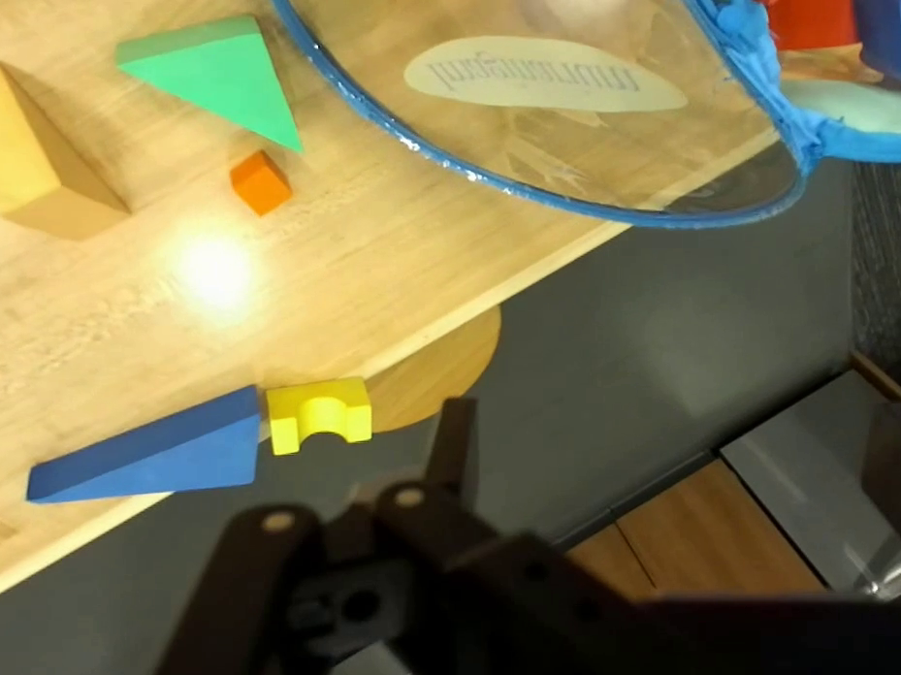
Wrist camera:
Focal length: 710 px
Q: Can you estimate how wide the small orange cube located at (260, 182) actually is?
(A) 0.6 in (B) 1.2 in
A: B
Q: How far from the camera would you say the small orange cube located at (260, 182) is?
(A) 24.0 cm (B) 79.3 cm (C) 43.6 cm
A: C
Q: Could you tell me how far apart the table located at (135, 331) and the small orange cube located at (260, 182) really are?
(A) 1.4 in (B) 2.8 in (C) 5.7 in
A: C
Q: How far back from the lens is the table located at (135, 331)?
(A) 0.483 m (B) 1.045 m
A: A
